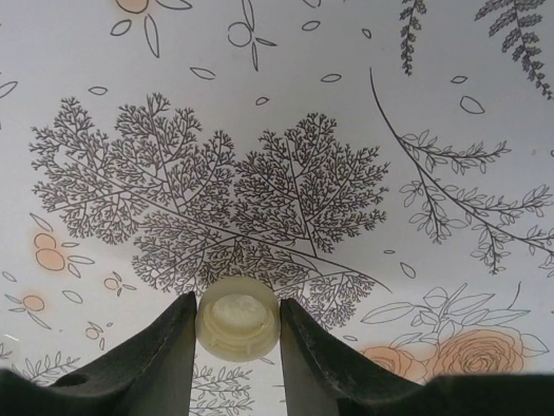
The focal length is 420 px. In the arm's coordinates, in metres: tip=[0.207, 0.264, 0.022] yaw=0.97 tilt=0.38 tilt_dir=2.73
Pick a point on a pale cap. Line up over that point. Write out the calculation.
Pale cap: at (239, 323)
Where the gripper would land: (237, 305)
Offset right in the picture ≈ 0.001 m
Offset up in the picture ≈ -0.004 m
Picture right, in the arm's axes = (cos(yaw), sin(yaw)) = (cos(0.97), sin(0.97)) = (0.565, 0.825)
Picture up, in the arm's axes = (-sin(yaw), cos(yaw)) = (-0.825, 0.565)
Move = offset right × picture right + offset up × picture up = 0.001 × (0.565, 0.825) + (-0.004) × (-0.825, 0.565) = (0.004, -0.001) m
Goal = tip + move = (0.207, 0.264) + (0.004, -0.001) = (0.211, 0.263) m
Length of the move = √(0.004² + (-0.001)²) = 0.004 m
Lined up to begin with (within 0.02 m)? 0.004 < 0.02, so yes
